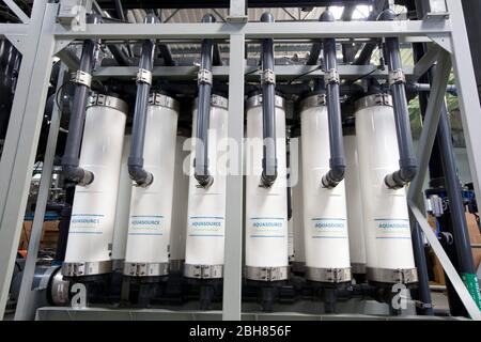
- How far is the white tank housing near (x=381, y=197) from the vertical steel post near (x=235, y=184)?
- Approximately 1.04 m
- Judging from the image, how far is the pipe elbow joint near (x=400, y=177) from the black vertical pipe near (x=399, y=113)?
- Approximately 0.42 m
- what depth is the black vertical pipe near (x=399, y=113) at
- Approximately 2.20 m
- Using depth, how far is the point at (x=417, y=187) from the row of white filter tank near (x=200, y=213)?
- Approximately 1.71 m
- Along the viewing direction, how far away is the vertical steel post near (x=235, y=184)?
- Approximately 2.04 m
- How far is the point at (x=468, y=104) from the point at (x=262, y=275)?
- Approximately 1.69 m
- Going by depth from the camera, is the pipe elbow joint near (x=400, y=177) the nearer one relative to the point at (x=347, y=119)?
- Yes
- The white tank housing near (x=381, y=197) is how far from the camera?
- Approximately 2.33 m
